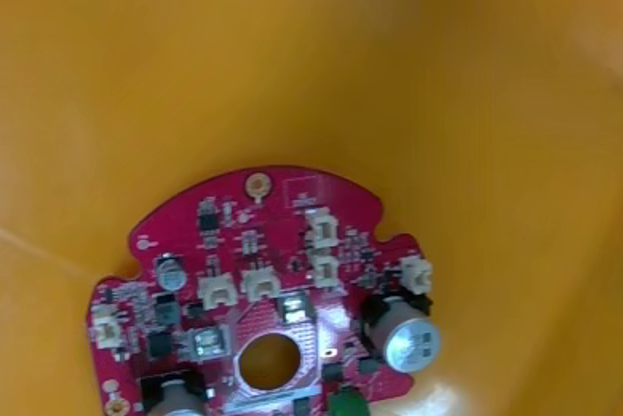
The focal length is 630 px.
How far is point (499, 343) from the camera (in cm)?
19.7
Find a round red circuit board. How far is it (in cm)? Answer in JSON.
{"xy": [269, 320], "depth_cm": 16.6}
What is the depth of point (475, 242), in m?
0.188
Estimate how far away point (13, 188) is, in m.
0.156
